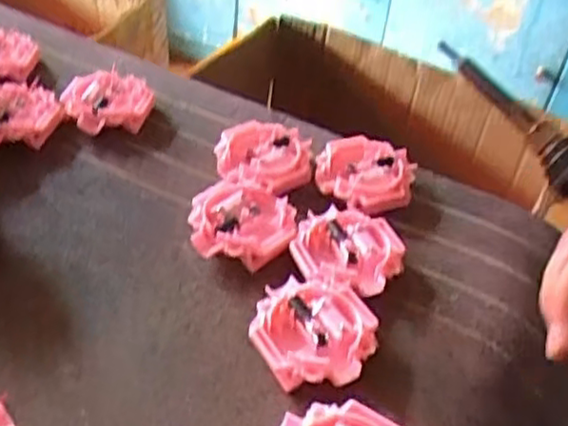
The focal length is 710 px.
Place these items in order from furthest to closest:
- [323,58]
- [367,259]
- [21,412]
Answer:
[323,58] > [367,259] > [21,412]

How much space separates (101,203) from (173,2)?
4.116ft

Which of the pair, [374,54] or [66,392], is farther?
[374,54]

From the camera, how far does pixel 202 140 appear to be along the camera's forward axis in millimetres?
421

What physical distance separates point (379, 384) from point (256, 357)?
0.054 metres

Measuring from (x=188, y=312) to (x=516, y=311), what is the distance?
156 millimetres

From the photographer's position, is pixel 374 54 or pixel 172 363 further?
pixel 374 54

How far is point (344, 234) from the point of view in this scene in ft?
1.160

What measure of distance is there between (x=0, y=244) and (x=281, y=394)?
0.162 meters

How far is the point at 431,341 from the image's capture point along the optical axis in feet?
1.059

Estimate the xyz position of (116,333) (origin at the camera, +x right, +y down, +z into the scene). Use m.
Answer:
(-0.075, 0.054, 0.315)

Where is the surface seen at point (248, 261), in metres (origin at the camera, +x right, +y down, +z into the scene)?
(-0.017, 0.023, 0.344)

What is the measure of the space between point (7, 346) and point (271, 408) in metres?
0.118

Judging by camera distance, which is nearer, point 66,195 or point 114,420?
point 114,420

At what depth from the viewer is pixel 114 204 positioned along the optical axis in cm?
37.7

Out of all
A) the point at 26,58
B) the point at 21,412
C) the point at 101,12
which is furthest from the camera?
the point at 101,12

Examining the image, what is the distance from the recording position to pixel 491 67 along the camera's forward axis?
1.399 meters

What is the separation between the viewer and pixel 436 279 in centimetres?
35.3

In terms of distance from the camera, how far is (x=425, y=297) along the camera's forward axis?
34.4 cm

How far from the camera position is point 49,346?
0.307 m

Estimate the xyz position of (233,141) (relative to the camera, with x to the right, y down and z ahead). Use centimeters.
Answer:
(-2.9, -4.1, 40.0)

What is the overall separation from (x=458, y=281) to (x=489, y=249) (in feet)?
0.103

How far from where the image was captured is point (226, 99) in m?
0.448
